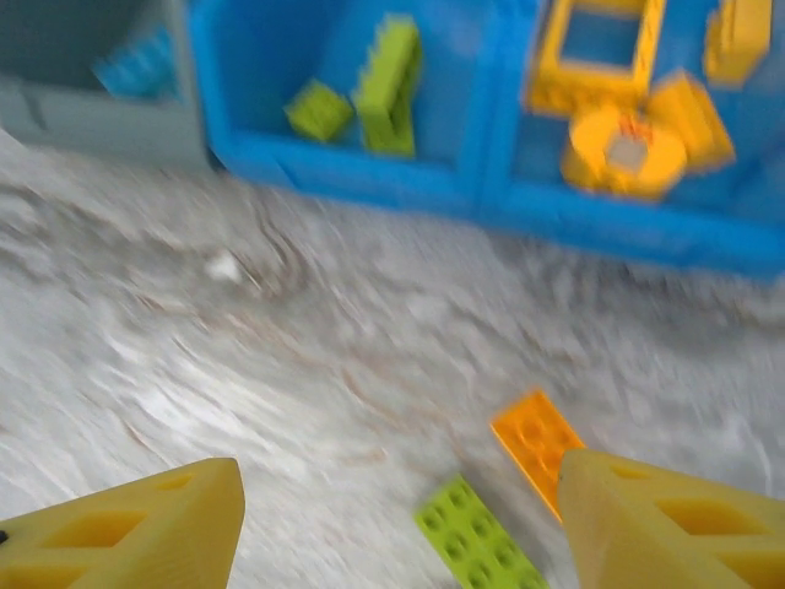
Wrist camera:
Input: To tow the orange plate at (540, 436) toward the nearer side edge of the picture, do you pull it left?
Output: no
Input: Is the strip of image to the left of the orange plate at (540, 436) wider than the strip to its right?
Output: yes
